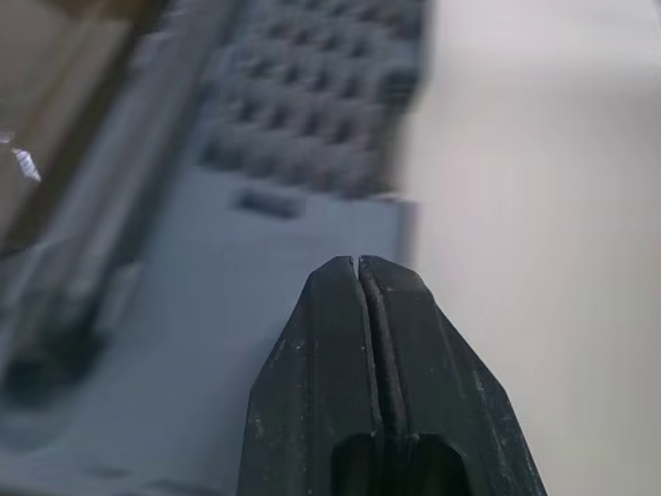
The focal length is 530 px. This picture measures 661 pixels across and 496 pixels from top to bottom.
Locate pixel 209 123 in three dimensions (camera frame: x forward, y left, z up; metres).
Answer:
(0.133, 0.031, 0.032)

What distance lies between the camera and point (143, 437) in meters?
0.09

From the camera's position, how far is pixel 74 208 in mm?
106

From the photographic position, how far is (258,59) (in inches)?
5.78

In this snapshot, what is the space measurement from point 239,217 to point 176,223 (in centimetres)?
1.4

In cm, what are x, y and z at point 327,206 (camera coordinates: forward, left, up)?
(12.5, 0.1, 1.0)

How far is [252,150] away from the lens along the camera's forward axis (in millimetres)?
131

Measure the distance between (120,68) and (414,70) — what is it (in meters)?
0.08

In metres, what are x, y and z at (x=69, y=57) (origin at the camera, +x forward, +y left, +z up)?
(0.145, 0.074, 0.054)

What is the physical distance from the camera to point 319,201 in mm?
126

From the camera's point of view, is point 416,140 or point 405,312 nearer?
point 405,312

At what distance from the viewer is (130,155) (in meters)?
0.12

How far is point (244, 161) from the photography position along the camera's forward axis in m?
0.13

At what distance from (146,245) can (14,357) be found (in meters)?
0.03

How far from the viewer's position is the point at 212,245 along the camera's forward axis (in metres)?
0.11

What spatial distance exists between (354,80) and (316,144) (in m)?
0.03

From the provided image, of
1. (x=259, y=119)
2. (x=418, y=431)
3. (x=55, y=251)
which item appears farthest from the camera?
(x=259, y=119)

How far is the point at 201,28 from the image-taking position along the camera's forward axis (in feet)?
0.47

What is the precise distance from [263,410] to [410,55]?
127 mm

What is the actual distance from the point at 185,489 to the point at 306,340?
39 millimetres

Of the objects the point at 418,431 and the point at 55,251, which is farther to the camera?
the point at 55,251

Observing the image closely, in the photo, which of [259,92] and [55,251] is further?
[259,92]

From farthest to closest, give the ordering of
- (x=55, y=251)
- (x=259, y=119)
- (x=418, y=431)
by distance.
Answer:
(x=259, y=119) → (x=55, y=251) → (x=418, y=431)
